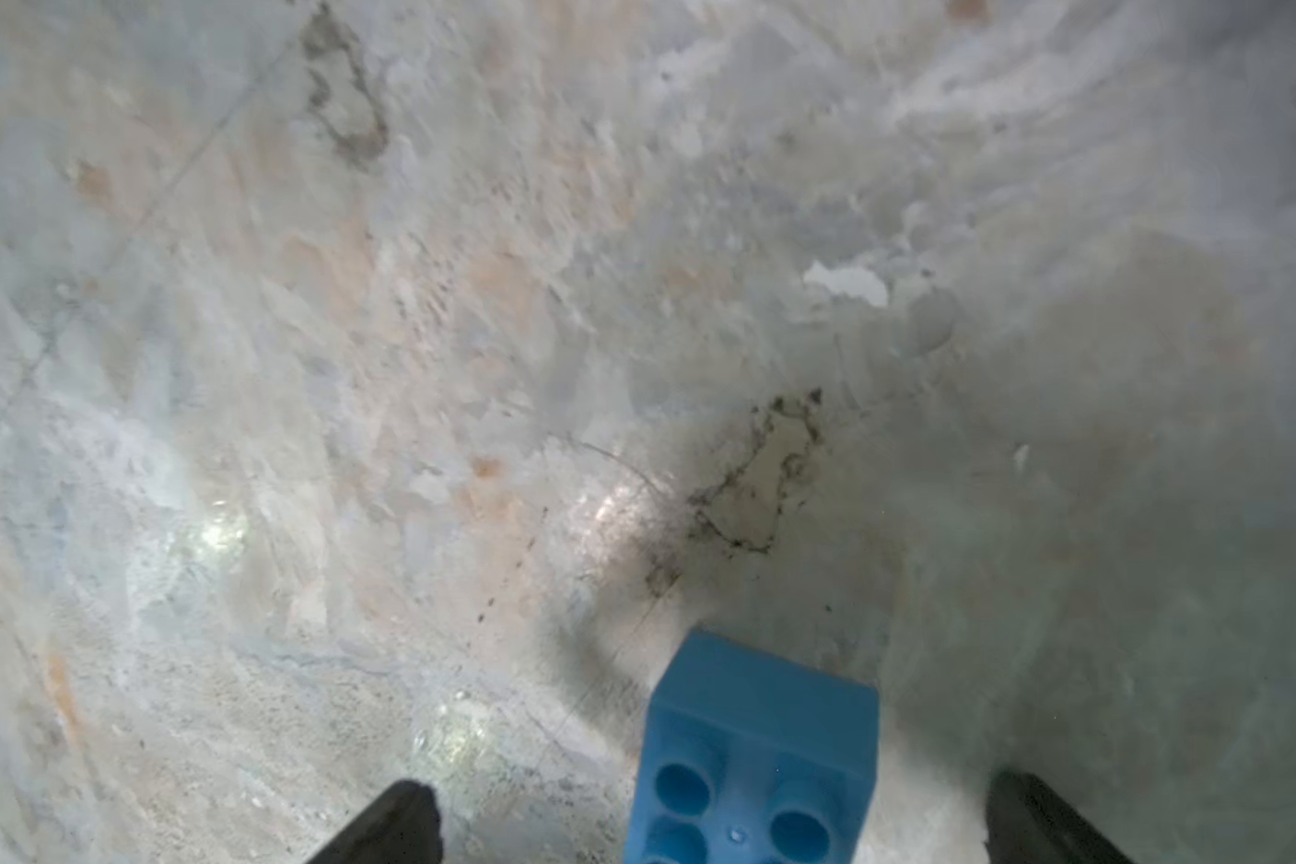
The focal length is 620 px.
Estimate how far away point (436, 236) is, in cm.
9.5
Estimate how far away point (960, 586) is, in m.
0.090
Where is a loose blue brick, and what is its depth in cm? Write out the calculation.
Location: (767, 705)
Opposite edges: (639, 766), (861, 830)
Size in pixels = √((861 − 639)² + (830 − 766)²) = 231 px
Actual size ≈ 3.1 cm
Distance = focal length × actual size ÷ size in pixels = 620 × 3.1 ÷ 231 = 8.3 cm
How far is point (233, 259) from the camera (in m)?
0.106
